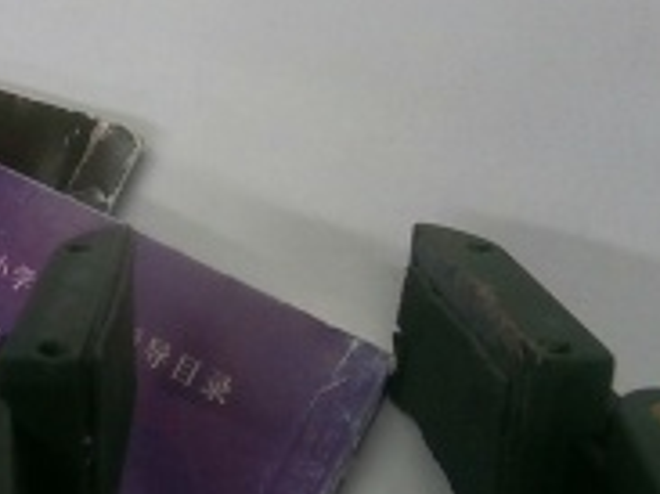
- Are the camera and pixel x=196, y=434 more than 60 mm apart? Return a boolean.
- True
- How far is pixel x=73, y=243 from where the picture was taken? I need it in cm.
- 8.9 cm.
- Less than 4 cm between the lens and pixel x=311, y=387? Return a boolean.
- False
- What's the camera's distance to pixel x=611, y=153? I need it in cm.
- 11.7 cm.
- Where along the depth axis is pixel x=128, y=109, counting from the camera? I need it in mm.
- 138 mm.
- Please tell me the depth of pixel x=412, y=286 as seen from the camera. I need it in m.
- 0.090 m.
